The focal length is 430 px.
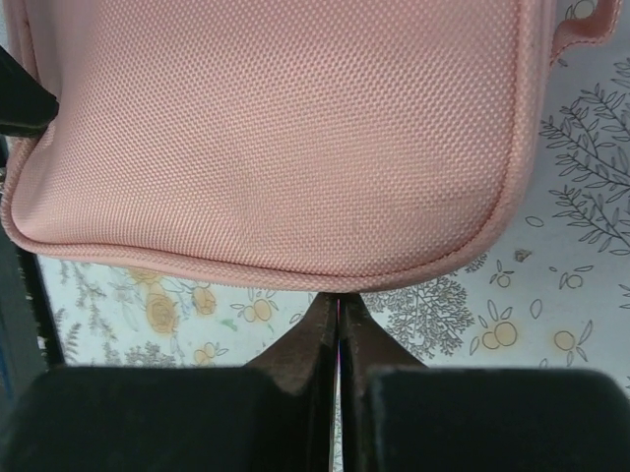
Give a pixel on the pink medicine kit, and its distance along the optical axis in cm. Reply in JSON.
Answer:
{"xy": [274, 138], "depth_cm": 12.6}

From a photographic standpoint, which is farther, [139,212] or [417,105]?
[139,212]

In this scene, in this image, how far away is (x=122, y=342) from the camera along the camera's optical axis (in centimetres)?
31.0

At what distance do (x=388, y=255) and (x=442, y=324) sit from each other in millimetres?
99

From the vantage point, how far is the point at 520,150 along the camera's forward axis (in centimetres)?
10.4

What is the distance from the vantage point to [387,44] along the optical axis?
0.360ft

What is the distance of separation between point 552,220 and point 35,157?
0.21 meters

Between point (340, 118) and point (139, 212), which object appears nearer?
point (340, 118)

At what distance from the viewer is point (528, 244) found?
0.18 m

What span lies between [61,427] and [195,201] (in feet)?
0.37

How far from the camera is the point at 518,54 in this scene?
4.00 inches

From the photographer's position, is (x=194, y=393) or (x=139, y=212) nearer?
(x=194, y=393)

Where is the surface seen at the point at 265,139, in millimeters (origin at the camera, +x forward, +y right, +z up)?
(127, -14, 29)

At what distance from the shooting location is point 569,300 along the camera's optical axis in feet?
0.57

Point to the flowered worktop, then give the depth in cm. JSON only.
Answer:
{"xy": [628, 256], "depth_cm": 16.4}

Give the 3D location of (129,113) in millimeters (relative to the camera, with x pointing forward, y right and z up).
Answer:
(142, -60, 40)

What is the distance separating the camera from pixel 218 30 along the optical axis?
0.414 feet

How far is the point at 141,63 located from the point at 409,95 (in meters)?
0.09

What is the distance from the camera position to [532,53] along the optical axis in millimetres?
100
